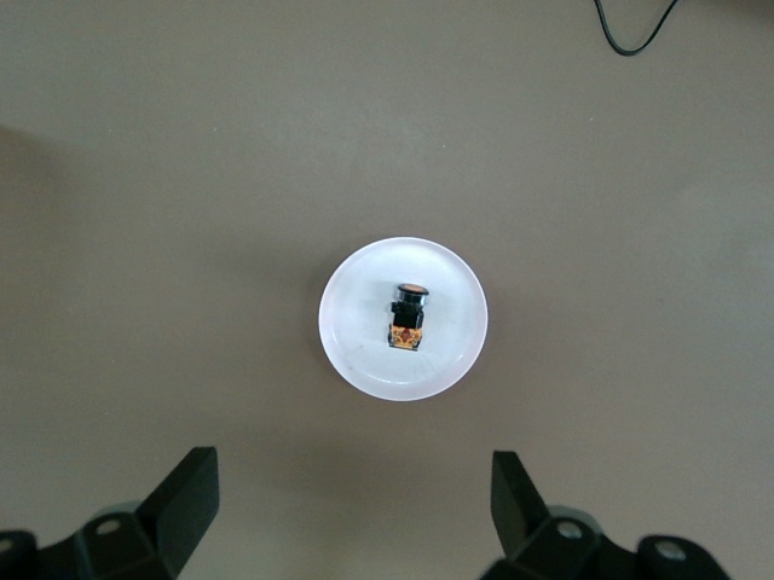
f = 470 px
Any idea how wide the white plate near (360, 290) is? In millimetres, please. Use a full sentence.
The white plate near (360, 290) is approximately 185 mm in width.
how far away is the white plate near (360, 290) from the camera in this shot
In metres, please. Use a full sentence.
The white plate near (360, 290) is at a depth of 0.518 m.
